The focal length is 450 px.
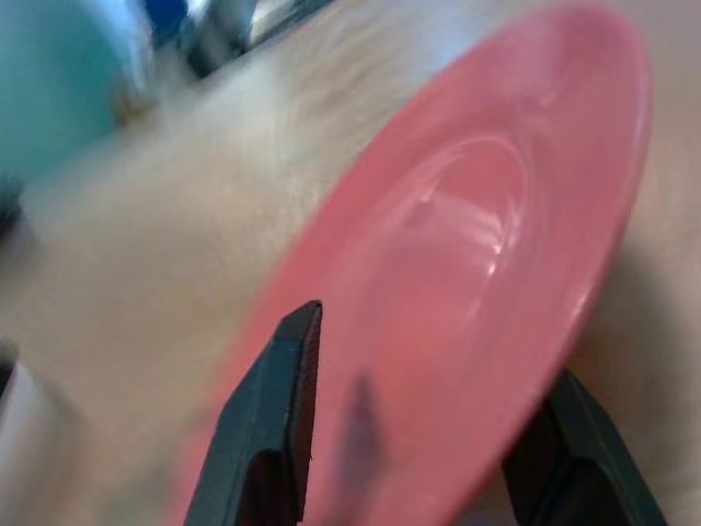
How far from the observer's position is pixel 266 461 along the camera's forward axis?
0.219ft

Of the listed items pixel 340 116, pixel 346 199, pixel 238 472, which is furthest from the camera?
pixel 340 116

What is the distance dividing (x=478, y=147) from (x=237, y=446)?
0.138 m

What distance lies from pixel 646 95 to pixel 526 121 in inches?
2.55

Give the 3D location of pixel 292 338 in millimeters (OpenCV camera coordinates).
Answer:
(-11, 16, 88)

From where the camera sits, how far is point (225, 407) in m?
0.076

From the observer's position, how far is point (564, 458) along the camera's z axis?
6.9 cm

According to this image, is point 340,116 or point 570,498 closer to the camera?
point 570,498

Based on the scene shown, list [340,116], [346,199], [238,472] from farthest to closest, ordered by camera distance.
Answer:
[340,116]
[346,199]
[238,472]

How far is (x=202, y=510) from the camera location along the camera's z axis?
6.2cm

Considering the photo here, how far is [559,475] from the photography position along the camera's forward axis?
70 mm

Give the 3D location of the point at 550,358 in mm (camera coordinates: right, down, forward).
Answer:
(31, 16, 67)

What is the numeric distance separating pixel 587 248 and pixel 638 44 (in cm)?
4.2

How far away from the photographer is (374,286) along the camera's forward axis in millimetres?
178

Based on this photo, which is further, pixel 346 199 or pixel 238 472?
pixel 346 199

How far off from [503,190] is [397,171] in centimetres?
7.5

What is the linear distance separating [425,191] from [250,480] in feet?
0.471

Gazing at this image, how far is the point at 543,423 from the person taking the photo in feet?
0.243

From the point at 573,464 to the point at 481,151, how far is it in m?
0.120

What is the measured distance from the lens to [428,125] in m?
0.197

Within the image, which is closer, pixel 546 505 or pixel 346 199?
pixel 546 505

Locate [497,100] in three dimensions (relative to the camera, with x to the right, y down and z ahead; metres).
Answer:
(0.053, -0.055, 0.157)

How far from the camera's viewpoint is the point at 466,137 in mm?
177
